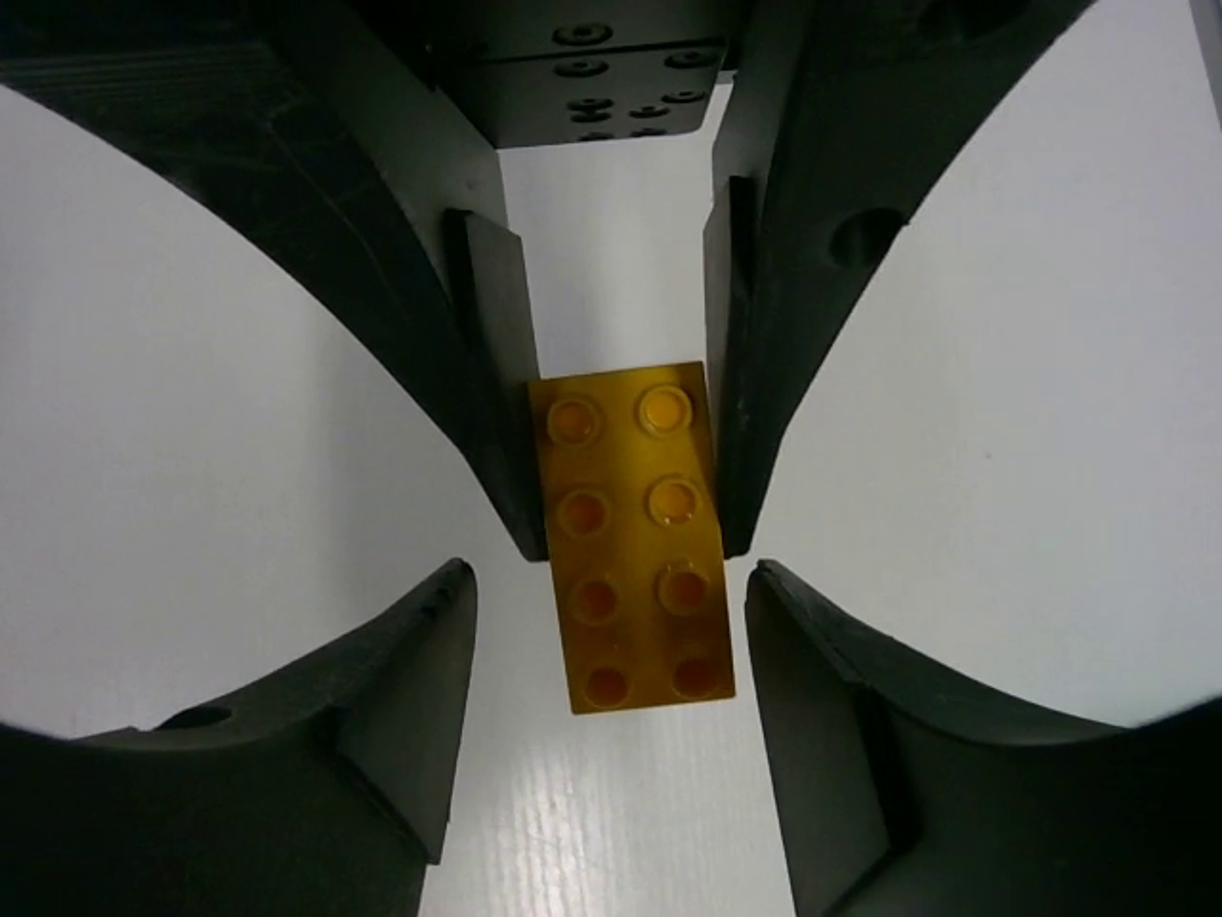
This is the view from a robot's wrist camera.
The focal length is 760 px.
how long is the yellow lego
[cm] ~5.3 cm
